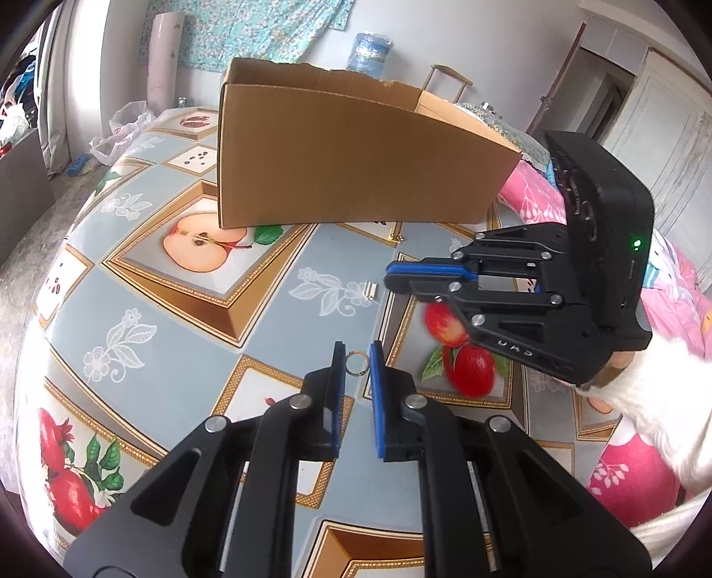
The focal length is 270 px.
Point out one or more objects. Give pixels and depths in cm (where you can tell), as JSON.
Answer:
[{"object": "counter", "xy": [186, 338], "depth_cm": 13.0}, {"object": "thin gold ring", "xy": [357, 362]}]

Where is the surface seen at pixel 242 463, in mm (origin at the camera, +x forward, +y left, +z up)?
(63, 34, -53)

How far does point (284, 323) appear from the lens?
0.157 m

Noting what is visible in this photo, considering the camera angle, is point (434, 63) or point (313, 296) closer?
point (313, 296)

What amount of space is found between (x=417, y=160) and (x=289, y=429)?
214mm

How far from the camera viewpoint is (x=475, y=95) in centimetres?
187.4

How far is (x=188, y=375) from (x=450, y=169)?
0.848 ft

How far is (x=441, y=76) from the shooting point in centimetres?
172.8

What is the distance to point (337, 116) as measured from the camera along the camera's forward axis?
0.154m

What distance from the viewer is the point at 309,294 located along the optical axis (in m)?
0.178

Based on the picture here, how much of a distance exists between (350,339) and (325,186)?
116 mm

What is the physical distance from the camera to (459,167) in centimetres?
23.2

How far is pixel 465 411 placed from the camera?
15.5 cm

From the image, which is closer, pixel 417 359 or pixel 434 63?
pixel 417 359

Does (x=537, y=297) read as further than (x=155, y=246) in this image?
No

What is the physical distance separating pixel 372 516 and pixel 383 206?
235mm

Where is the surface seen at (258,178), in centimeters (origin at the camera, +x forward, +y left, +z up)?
(17.0, 6.9, 7.4)

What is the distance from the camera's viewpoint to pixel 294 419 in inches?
2.70
